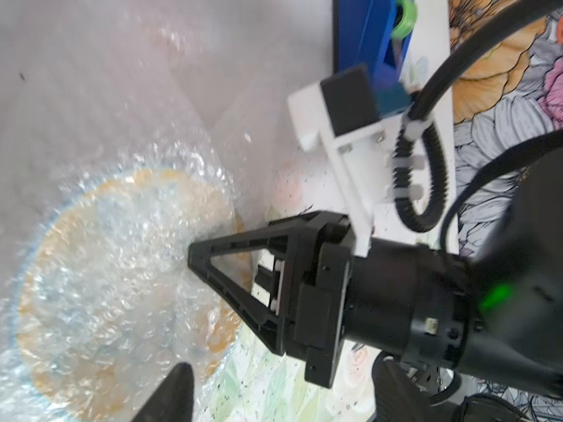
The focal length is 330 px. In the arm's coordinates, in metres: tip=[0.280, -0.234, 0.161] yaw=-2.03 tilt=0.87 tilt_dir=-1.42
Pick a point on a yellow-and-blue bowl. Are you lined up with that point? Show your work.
Yellow-and-blue bowl: at (128, 297)
Spot straight below the gripper: (128, 287)
Offset right in the image ≈ 0.000 m
Offset up in the image ≈ -0.005 m
Image right, in the arm's axes = (cos(yaw), sin(yaw)) = (cos(-2.03), sin(-2.03)) = (-0.443, -0.896)
Image up, in the arm's axes = (-sin(yaw), cos(yaw)) = (0.896, -0.443)
Move = offset right * image right + offset up * image up = 0.000 * (-0.443, -0.896) + (-0.005) * (0.896, -0.443) = (-0.004, 0.002) m
Goal = tip + move = (0.280, -0.234) + (-0.004, 0.002) = (0.276, -0.232) m
Distance to move = sqrt((-0.004)^2 + 0.002^2) = 0.004 m
Lined up (within 0.02 m)? 0.004 < 0.02, so yes
